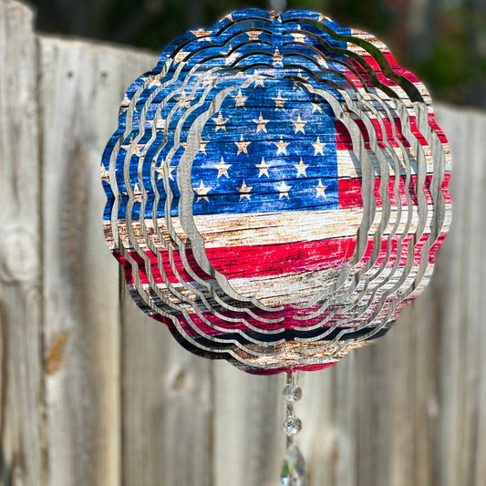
1. how wide is the metal wind spinner at (277,191), more than 0.5 m?
No
2. Camera-to-metal wind spinner at (277,191) range (metres)?
0.580 m
